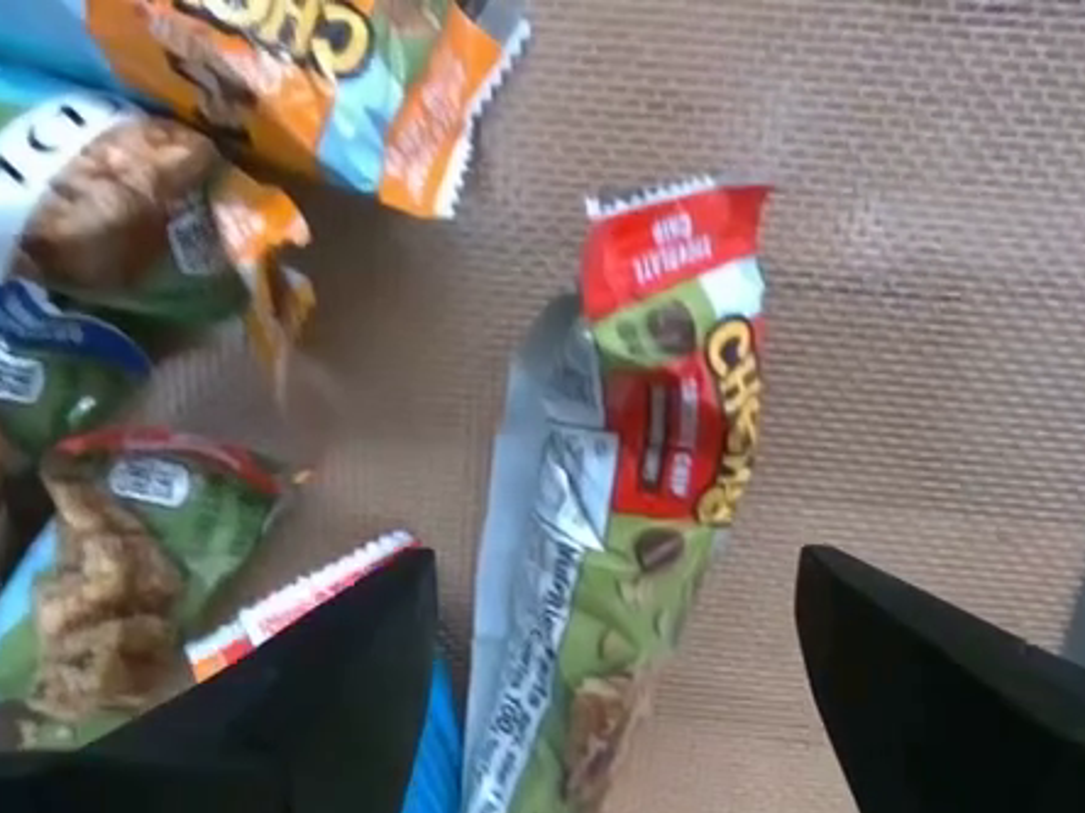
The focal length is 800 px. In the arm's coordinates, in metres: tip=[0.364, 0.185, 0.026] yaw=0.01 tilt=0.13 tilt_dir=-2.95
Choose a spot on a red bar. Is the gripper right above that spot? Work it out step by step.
Red bar: pixel (641, 550)
Spot straight below the gripper: (623, 542)
Offset right in the picture ≈ 0.003 m
Offset up in the picture ≈ -0.002 m
Picture right, in the arm's axes = (cos(yaw), sin(yaw)) = (cos(0.01), sin(0.01)) = (1.000, 0.010)
Picture up, in the arm's axes = (-sin(yaw), cos(yaw)) = (-0.010, 1.000)
Move = offset right × picture right + offset up × picture up = 0.003 × (1.000, 0.010) + (-0.002) × (-0.010, 1.000) = (0.003, -0.002) m
New position = tip + move = (0.364, 0.185) + (0.003, -0.002) = (0.367, 0.183) m
Distance to move = √(0.003² + (-0.002)²) = 0.004 m
Lined up (within 0.02 m)? 0.004 < 0.02, so yes
